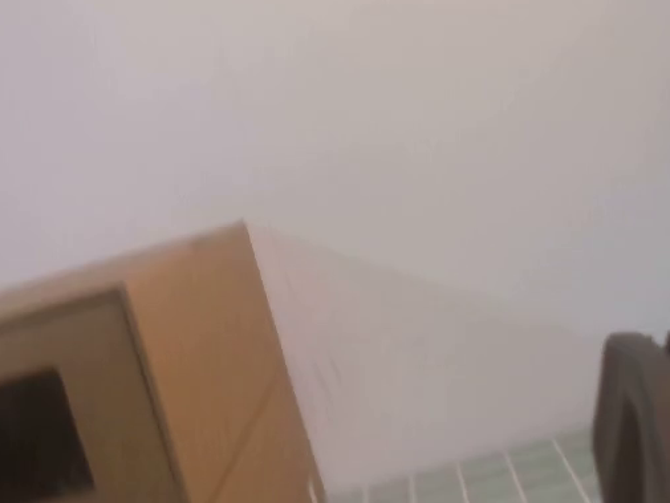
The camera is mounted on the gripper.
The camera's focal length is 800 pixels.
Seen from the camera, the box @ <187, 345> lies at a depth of 21.2in.
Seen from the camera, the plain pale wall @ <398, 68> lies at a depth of 28.8in.
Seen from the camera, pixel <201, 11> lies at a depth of 29.2in.
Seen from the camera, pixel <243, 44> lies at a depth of 29.3in.
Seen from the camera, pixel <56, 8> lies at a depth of 29.8in.
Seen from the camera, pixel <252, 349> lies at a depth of 26.9in.
